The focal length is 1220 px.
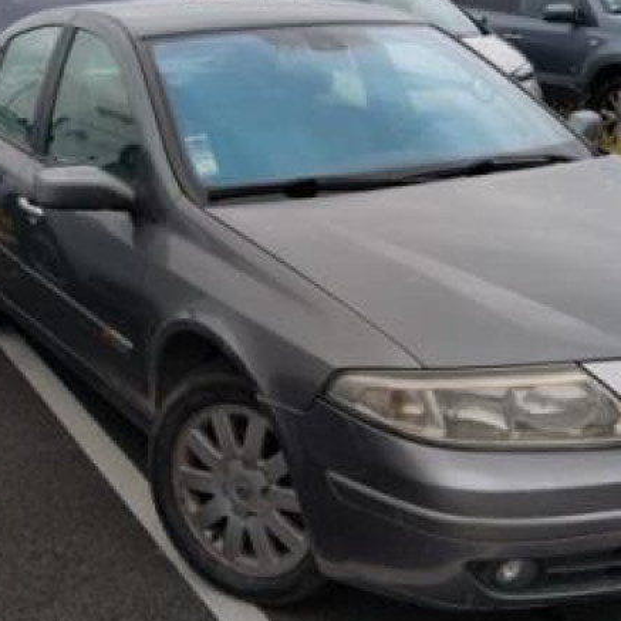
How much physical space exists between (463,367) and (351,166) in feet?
3.74

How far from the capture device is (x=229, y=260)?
10.3ft

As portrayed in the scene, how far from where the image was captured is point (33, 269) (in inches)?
173

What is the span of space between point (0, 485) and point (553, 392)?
7.12 ft

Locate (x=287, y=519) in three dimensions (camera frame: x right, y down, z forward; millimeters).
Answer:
(-56, 522, 3065)

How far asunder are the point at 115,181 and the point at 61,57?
104cm

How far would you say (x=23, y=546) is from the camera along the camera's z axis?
3.65 meters

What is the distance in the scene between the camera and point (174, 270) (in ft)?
10.9

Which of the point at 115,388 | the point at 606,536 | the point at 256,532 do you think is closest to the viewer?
the point at 606,536

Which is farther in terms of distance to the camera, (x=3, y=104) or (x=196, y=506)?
(x=3, y=104)

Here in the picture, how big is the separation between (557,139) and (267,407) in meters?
1.69

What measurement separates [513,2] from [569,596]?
349 inches

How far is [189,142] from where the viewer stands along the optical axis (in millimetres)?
3561

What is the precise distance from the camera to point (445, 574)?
8.63 feet

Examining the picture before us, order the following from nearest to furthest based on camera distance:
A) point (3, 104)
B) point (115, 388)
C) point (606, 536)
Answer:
point (606, 536) → point (115, 388) → point (3, 104)

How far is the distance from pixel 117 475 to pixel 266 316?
1384 mm

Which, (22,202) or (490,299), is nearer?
(490,299)

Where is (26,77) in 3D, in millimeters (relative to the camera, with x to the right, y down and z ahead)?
(-1078, -886, 4712)

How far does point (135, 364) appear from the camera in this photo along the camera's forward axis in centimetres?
364

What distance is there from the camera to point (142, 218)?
3526 millimetres

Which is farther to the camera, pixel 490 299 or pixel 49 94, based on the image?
pixel 49 94

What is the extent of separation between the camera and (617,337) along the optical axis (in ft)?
8.89

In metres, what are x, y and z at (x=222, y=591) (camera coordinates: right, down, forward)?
(-0.23, 0.75, 3.28)
